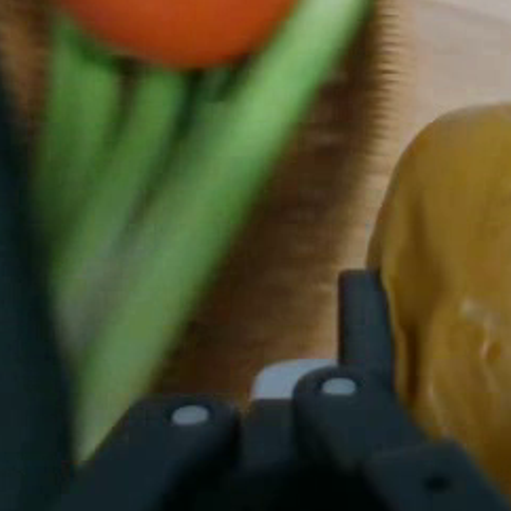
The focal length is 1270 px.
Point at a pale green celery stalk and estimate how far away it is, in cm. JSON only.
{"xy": [188, 226], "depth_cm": 38.7}
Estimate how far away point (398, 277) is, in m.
0.187
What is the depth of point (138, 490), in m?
0.127
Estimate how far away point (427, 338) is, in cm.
17.5
